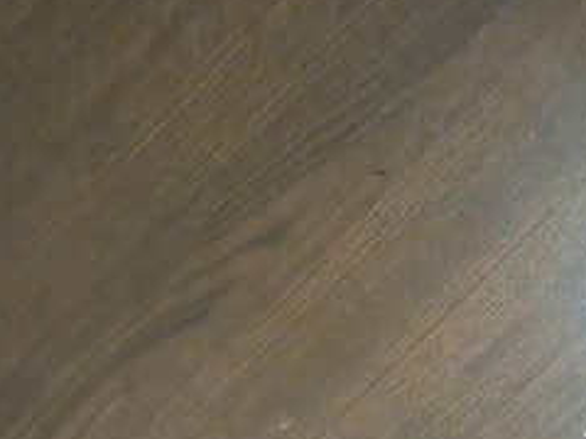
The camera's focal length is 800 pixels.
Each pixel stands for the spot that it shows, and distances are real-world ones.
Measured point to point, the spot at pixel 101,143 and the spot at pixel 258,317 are 97 mm apart.
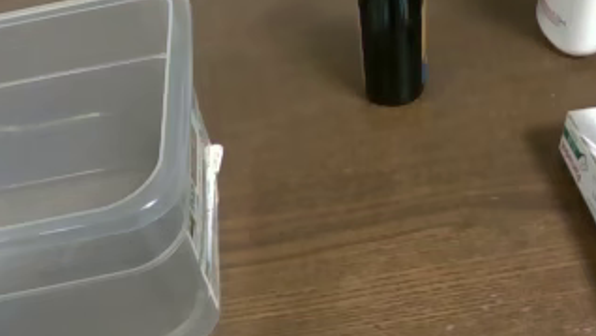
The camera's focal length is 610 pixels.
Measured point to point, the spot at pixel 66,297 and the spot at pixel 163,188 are 56 mm apart.
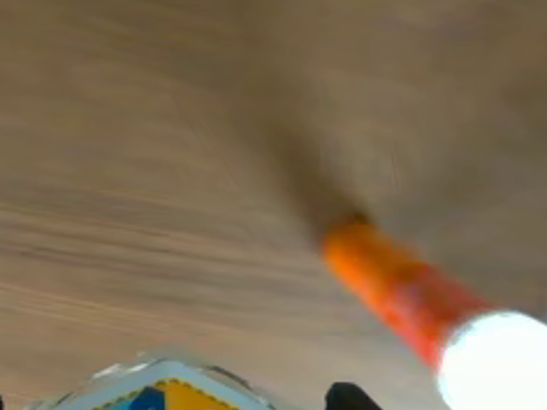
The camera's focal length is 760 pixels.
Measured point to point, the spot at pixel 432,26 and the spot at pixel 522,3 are 42 mm apart.
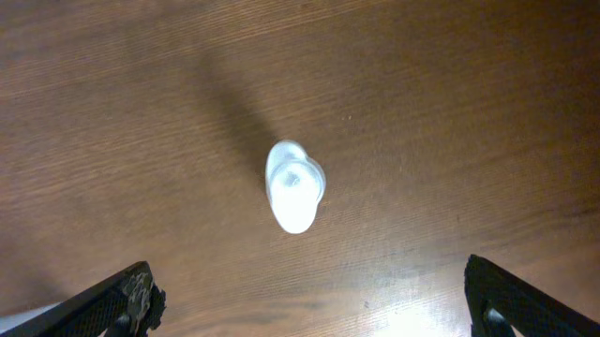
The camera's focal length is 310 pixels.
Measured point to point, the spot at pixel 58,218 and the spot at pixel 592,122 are 546 mm apart.
